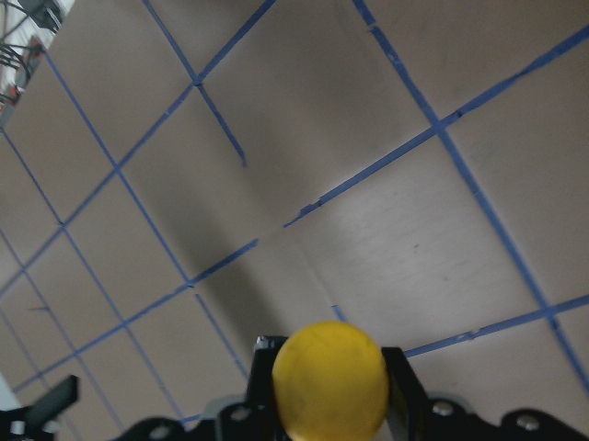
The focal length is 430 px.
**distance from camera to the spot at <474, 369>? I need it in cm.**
54.5 cm

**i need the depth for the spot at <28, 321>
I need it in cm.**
109.1 cm

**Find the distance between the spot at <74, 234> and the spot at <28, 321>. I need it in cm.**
39.1 cm

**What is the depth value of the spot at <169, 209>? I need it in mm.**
718 mm

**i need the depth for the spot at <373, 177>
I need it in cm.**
52.8 cm

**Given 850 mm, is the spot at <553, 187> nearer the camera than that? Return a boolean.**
True

